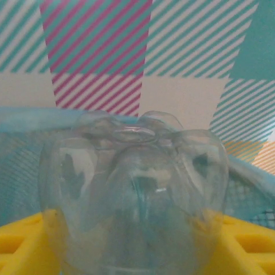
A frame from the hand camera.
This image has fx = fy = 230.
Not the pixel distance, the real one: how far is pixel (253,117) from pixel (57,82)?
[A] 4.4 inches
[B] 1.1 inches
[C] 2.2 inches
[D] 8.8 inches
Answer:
[D]
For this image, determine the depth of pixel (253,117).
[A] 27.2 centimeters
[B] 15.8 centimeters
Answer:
[A]
